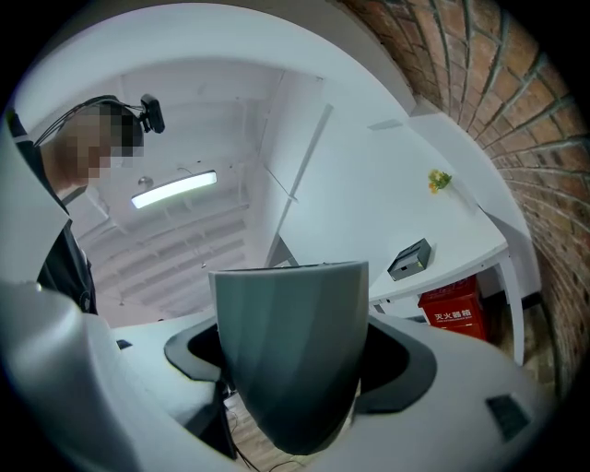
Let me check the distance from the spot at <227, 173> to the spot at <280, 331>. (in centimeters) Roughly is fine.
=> They're about 291 centimeters apart.
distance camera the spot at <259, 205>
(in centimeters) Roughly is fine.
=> Close to 278 centimeters.
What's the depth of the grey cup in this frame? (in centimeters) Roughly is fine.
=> The camera is 6 centimeters from the grey cup.
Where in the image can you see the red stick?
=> I don't see the red stick anywhere in the frame.
